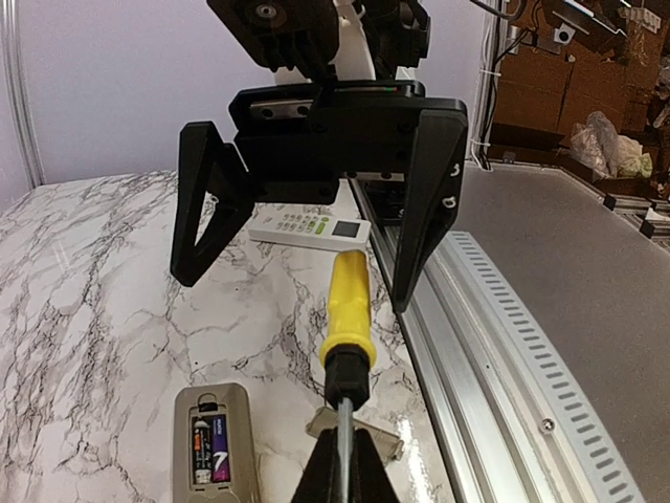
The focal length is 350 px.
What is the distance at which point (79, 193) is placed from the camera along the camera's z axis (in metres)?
0.539

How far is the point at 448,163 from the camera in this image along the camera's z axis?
129mm

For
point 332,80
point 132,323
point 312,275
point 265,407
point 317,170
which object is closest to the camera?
point 332,80

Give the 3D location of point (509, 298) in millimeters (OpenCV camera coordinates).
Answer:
(166, 39, 324)

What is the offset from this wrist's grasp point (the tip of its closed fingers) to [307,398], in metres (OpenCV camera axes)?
(-0.024, 0.041, 0.134)

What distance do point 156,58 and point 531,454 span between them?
79.1 centimetres

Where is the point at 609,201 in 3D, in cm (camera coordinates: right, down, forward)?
(53.2, -11.4, 55.8)

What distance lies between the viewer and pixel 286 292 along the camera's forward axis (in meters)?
0.324

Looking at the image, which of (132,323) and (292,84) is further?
(132,323)

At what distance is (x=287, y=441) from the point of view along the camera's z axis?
19.8 cm

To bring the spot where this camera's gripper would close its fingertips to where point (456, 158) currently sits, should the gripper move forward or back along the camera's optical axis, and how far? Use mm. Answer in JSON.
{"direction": "forward", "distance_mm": 40}

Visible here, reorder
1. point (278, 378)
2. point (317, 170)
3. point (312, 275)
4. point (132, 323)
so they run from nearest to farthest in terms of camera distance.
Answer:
point (317, 170) < point (278, 378) < point (132, 323) < point (312, 275)

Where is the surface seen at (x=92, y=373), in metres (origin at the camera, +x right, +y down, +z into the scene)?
(-0.197, 0.090, 0.223)

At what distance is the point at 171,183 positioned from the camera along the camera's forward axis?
558 mm

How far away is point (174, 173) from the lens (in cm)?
60.6

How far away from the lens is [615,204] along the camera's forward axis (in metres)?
0.547

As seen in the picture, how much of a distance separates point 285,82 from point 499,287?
28.3 centimetres

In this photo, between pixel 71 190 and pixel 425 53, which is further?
pixel 71 190

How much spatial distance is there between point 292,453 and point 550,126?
2.351 meters

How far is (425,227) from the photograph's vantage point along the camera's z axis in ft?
0.424

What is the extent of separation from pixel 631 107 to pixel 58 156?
3.224 meters

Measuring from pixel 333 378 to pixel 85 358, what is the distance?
256 mm

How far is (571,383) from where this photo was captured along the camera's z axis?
0.232 meters

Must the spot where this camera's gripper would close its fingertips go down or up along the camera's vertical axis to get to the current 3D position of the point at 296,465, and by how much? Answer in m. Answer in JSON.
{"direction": "down", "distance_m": 0.069}

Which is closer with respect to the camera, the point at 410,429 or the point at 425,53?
the point at 410,429

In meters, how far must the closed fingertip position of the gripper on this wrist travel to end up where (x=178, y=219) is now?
0.118

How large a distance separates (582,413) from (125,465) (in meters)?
0.319
